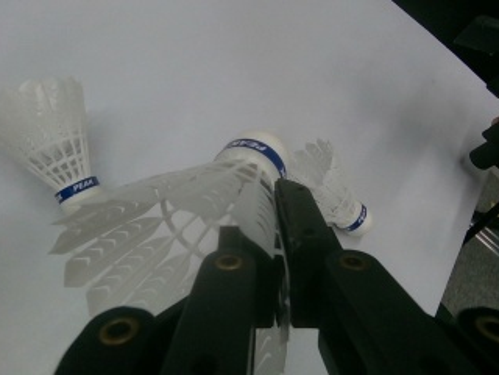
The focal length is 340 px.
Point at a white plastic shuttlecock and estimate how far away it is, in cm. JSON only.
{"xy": [307, 167], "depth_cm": 26.6}
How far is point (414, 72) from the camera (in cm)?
40.1
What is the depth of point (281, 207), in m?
0.096
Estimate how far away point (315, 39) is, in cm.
36.7
